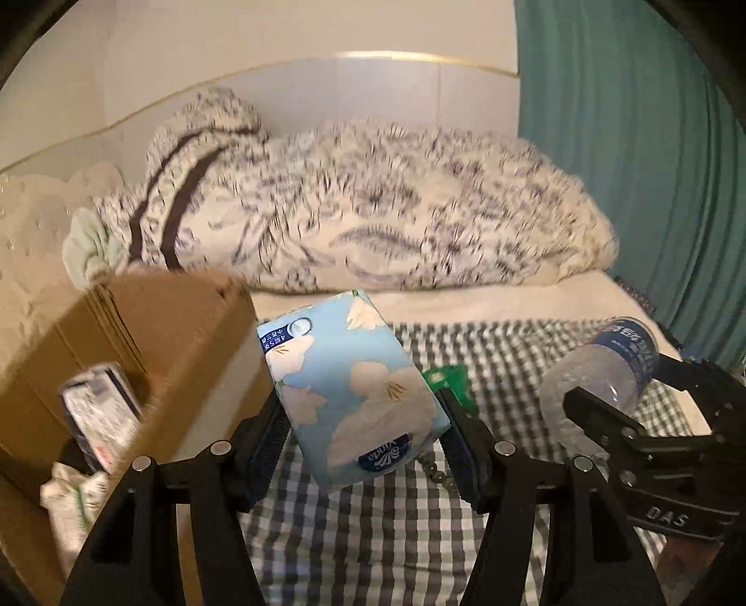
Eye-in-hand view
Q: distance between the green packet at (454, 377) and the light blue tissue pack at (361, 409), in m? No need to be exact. 0.23 meters
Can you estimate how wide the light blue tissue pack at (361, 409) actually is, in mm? 48 millimeters
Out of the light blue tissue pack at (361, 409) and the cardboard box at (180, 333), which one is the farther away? the cardboard box
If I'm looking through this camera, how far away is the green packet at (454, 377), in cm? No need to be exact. 30 centimeters
